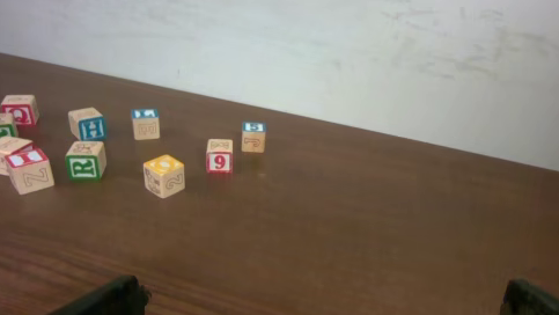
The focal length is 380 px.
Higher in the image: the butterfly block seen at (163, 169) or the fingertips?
the butterfly block seen at (163, 169)
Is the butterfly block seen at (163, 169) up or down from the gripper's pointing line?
down
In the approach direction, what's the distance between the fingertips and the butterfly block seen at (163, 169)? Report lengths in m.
0.272 meters
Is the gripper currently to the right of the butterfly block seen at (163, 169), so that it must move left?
yes
